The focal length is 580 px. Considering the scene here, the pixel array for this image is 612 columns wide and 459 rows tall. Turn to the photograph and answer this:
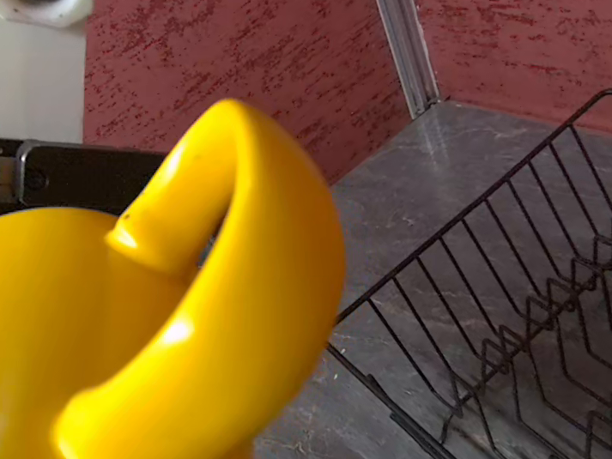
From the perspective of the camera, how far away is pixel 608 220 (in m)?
0.585

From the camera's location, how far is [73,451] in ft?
0.196

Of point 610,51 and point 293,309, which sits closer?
point 293,309

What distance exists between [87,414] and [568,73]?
74.4cm

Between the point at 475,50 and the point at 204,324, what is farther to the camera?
the point at 475,50

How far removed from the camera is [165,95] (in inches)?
28.01

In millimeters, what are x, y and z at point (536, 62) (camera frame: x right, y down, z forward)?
(270, -188, 733)

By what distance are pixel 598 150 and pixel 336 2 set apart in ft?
1.226

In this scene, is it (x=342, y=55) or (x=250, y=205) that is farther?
(x=342, y=55)

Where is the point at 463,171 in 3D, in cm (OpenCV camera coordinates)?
(18.5, -6.6, 72.7)

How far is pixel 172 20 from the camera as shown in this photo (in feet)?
2.262

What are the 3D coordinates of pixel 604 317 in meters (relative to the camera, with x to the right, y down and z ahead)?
(0.240, 0.067, 0.505)

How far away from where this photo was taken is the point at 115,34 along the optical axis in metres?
0.657

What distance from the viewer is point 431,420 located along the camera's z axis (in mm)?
493

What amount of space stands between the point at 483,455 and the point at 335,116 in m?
0.523

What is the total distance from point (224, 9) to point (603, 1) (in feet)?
1.359

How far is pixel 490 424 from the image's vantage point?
0.472m

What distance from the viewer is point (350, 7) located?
2.698 ft

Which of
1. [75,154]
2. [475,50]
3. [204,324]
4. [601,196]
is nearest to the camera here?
[204,324]

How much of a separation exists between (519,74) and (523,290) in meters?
0.316

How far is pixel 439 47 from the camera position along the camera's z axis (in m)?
0.853

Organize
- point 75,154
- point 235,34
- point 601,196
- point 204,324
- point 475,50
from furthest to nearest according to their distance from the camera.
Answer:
1. point 475,50
2. point 235,34
3. point 601,196
4. point 75,154
5. point 204,324

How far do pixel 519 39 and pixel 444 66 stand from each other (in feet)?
0.499
